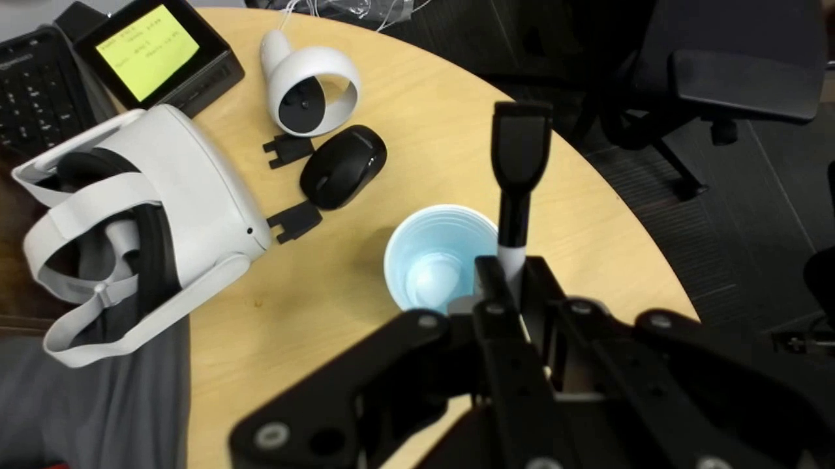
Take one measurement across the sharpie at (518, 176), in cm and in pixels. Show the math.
Physical span ≈ 6.1 cm
Edge pixels: (511, 282), (523, 103)
Span in the image = √((523 − 511)² + (282 − 103)²) = 179 px
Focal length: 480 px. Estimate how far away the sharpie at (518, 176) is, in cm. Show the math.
Distance = focal length × physical span / span in the image = 480 × 6.1 / 179 = 16.4 cm
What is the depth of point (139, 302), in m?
0.384
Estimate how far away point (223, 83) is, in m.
0.500
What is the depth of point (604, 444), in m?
0.084
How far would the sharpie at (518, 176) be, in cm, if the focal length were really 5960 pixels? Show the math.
Distance = focal length × physical span / span in the image = 5960 × 6.1 / 179 = 203.1 cm
